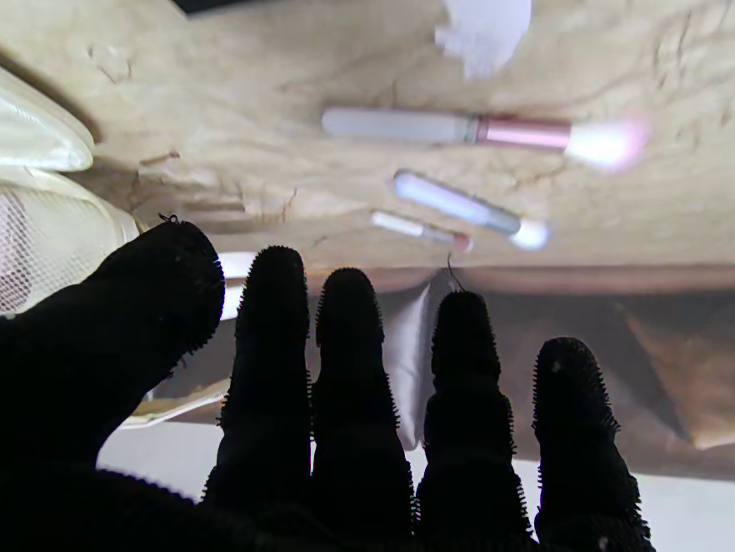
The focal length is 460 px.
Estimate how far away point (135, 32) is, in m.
0.15
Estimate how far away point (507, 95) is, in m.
0.18
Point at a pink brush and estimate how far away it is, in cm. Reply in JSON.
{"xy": [607, 144], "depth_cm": 19.4}
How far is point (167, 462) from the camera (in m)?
0.62
